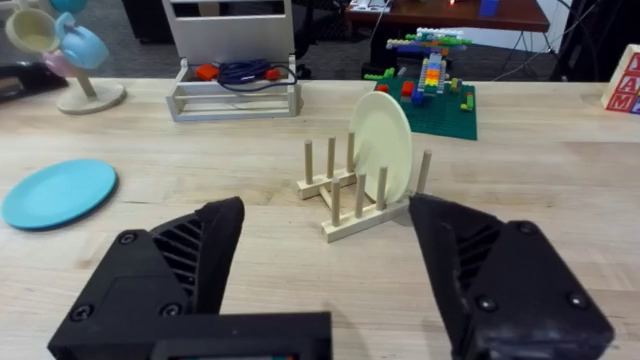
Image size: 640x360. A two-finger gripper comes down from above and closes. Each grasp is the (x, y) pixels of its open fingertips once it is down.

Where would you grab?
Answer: [[344, 118], [414, 125]]

